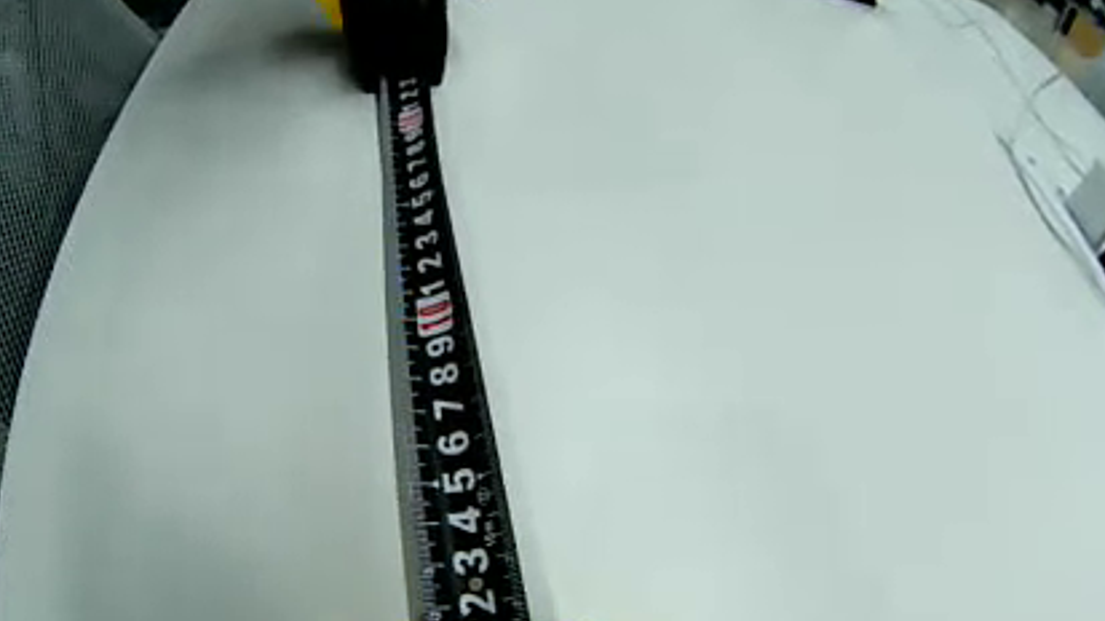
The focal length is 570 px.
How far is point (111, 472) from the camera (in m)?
0.145
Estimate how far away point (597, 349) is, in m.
0.169
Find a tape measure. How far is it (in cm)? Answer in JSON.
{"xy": [461, 547], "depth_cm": 12.6}
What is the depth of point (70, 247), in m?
0.193
